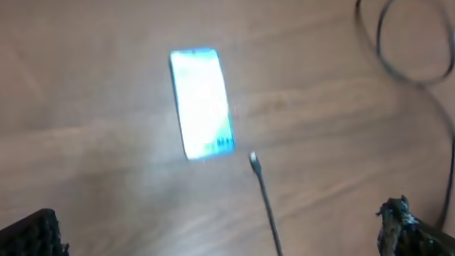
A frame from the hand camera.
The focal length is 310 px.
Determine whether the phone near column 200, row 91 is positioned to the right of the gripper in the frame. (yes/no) No
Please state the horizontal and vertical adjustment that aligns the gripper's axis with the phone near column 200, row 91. To line the gripper up with the phone near column 200, row 91 in its own frame, it should move 15mm to the left and 97mm down.
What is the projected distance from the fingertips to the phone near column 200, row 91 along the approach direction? The approach-axis offset between the TCP and the phone near column 200, row 91 is 361mm.
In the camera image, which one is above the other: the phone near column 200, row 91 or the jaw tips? In the camera image, the phone near column 200, row 91 is above the jaw tips.
